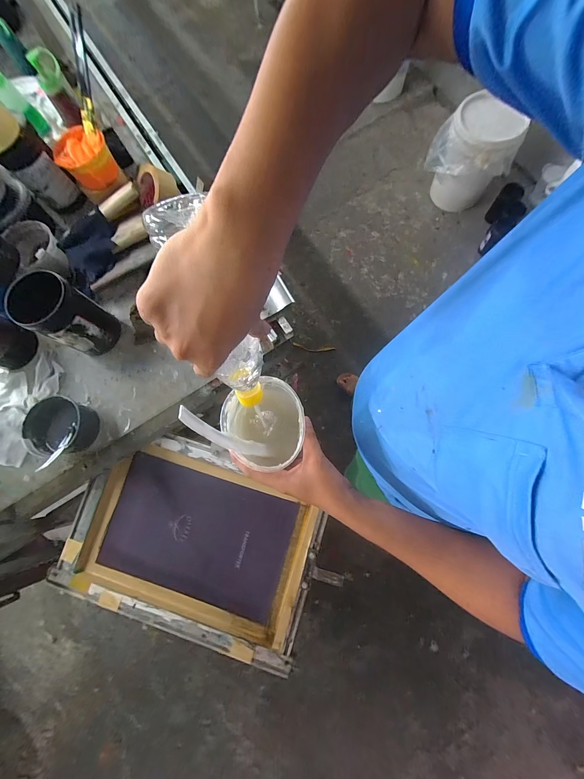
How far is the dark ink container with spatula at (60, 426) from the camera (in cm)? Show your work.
Opposite edges: (22, 426), (100, 426)
Physical span ≈ 15.4 cm
Span in the image = 100 - 22 = 78 px
Focal length ≈ 290 px
Distance from the camera = focal length * physical span / span in the image = 290 * 15.4 / 78 = 57.3 cm
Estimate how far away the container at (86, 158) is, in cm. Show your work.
Opposite edges: (62, 134), (117, 180)
Physical span ≈ 16.2 cm
Span in the image = sqrt((117 - 62)^2 + (180 - 134)^2) = 72 px
Distance from the camera = focal length * physical span / span in the image = 290 * 16.2 / 72 = 65.2 cm
